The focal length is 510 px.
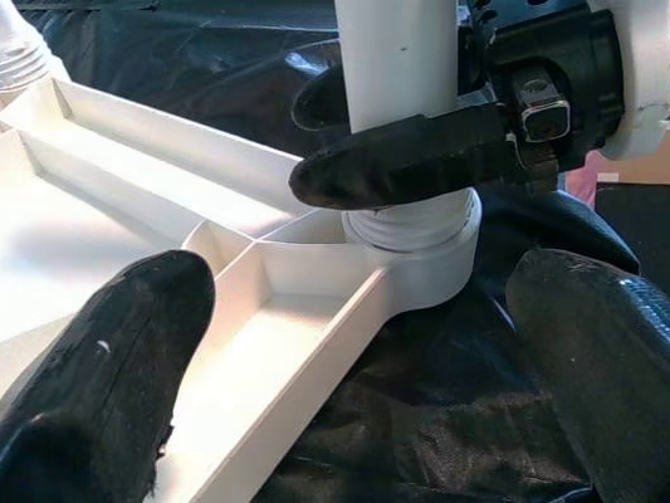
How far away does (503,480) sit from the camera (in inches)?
6.01

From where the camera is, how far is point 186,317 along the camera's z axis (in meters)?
0.088

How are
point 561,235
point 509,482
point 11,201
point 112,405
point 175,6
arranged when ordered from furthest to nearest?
point 175,6, point 11,201, point 561,235, point 509,482, point 112,405

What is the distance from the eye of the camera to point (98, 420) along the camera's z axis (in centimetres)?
6.0

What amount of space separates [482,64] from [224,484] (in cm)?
14.0

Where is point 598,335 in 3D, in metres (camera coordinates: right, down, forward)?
(0.038, 0.012, 0.075)

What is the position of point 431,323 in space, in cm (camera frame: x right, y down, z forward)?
(3.5, 2.6, 18.8)

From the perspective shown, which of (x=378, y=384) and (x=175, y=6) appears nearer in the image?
(x=378, y=384)

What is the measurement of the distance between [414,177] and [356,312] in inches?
1.93

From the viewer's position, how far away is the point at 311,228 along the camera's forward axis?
0.201m

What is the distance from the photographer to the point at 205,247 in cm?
20.2

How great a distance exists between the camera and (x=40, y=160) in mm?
284

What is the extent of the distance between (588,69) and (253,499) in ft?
0.510

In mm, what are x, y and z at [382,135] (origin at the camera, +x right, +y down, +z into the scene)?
(14, -34, 149)

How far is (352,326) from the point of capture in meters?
0.169

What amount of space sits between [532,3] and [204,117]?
21.9 centimetres

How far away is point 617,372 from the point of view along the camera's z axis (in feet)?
0.236

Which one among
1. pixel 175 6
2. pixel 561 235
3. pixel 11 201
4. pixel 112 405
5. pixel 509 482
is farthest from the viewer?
pixel 175 6

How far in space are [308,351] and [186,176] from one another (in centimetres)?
15.1

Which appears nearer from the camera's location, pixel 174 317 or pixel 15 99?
pixel 174 317

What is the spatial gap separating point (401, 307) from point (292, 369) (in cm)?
5.6

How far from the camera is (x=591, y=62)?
13.4cm
